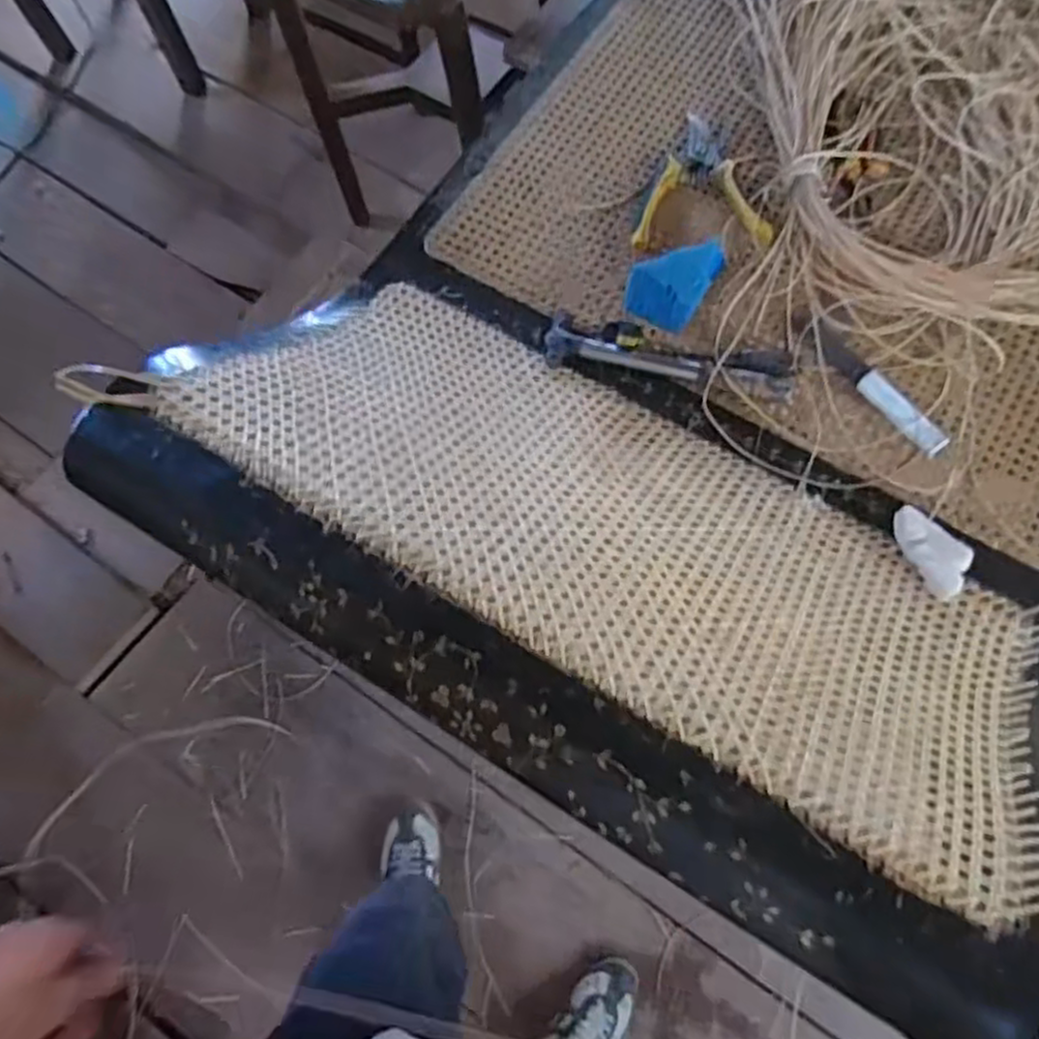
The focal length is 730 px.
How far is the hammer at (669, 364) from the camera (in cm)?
69.5
